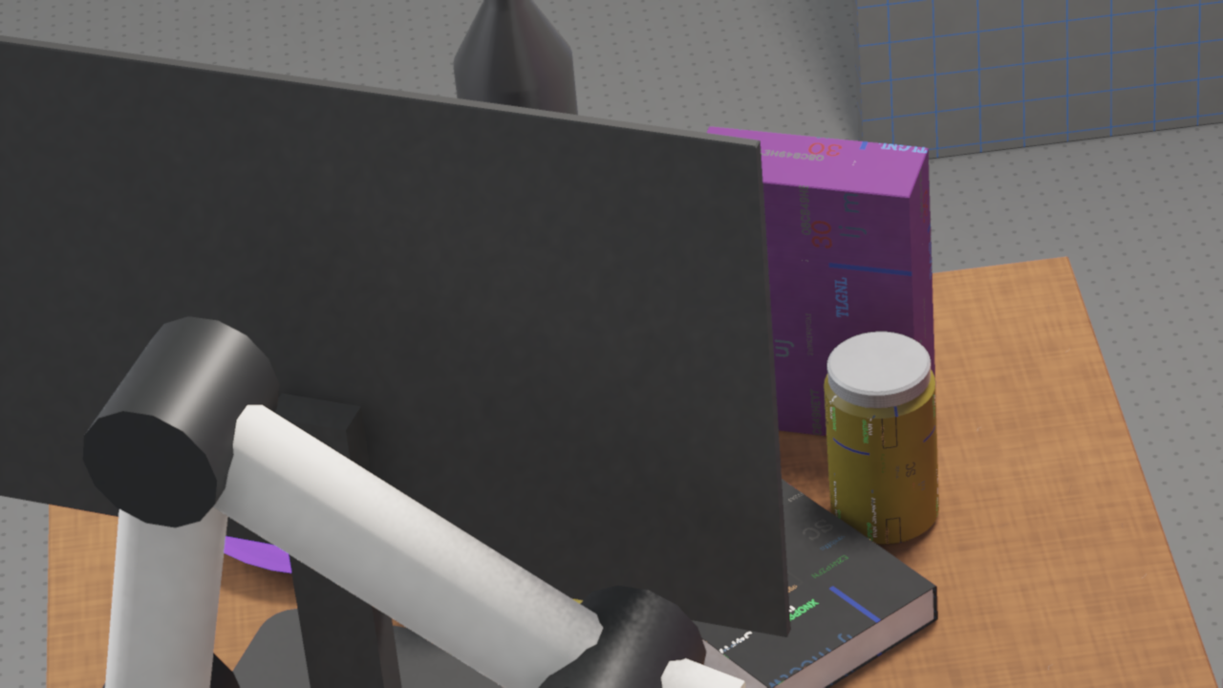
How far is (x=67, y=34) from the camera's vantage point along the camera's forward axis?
15.023 ft

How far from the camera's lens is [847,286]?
274.5 cm

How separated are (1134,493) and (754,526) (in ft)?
1.520

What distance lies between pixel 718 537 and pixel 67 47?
1.646ft

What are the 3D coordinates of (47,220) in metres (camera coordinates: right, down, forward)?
(-0.356, -0.078, 2.446)

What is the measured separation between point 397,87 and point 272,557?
1.745 m

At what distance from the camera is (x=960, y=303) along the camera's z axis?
116.34 inches

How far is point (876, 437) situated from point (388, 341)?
42.0 centimetres

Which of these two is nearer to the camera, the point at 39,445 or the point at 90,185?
the point at 90,185

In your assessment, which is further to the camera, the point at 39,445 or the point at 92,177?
the point at 39,445

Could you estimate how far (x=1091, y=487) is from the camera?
9.085 feet

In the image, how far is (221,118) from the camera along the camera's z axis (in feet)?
7.691

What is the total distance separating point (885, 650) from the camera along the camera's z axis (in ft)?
8.674

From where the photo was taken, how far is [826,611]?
2.634m

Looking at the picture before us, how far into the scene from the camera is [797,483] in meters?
2.797

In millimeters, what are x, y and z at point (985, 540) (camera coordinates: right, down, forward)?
(264, 138, 2732)

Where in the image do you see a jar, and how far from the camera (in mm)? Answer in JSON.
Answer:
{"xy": [882, 437], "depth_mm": 2670}
